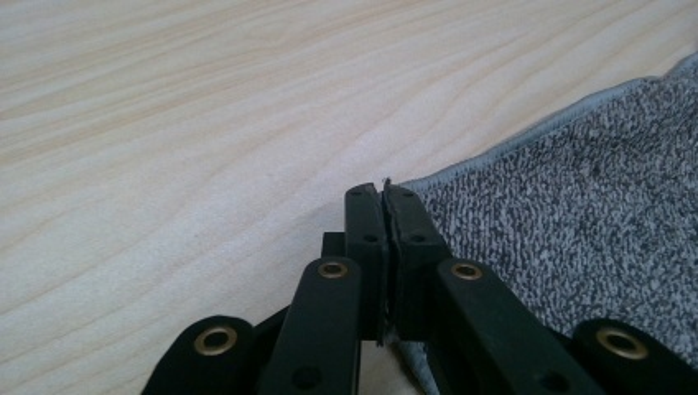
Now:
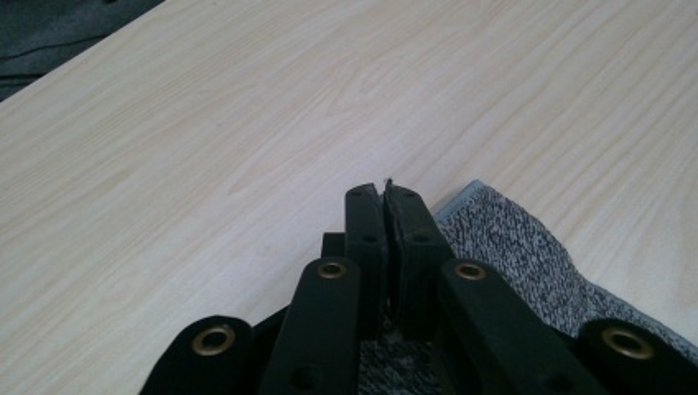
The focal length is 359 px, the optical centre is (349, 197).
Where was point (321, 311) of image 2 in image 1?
on the gripper
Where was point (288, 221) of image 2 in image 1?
[469, 23]
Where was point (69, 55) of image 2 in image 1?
out of view
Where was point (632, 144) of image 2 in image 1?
out of view
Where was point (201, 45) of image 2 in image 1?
out of view
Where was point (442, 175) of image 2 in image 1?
[632, 26]
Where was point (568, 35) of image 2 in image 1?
out of view
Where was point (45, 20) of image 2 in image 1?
out of view
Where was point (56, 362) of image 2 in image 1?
[184, 79]
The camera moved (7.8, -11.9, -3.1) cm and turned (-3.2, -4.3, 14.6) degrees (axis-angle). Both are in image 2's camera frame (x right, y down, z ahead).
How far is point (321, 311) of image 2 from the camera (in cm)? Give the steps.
Same point in image 1: it moves with the camera, so can't triangulate
Depth by eye ~ 6.1 cm
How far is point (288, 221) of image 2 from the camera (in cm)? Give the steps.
Same point in image 1: (469, 23)
Lens distortion: small
Without the rotation = (469, 23) rotated by (3.2, 4.3, -14.6) degrees = (450, -37)
Disparity in y = -37 - 221 = -258 px
Pixels from centre = -37 - 197 = -234 px
Depth = (focal length * move down - pixels from centre * move ahead) / disparity = (359 * (-11.9) - (-234) * (-3.1)) / (-258) = (-4272.1 - 725.4) / (-258) = -4997.5 / (-258) = 19.4 cm
